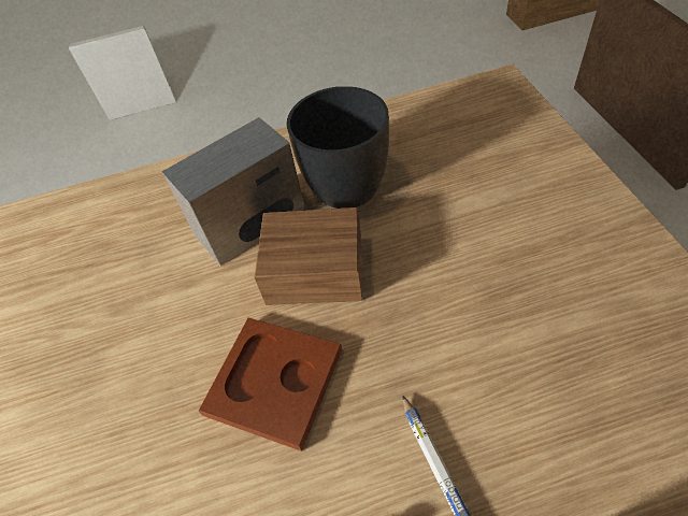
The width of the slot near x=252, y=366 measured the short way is 26 mm.
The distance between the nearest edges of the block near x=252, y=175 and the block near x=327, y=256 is 10 mm.
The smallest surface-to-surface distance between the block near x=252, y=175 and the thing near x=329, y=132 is 5 mm.
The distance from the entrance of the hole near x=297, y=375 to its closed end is 6 mm.
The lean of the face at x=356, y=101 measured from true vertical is 1°.
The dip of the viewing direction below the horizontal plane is 53°.
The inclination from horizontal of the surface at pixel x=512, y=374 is 0°.
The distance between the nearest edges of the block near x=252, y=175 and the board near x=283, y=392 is 65 mm.
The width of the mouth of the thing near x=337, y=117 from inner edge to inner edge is 76 mm.
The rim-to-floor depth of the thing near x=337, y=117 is 69 mm.
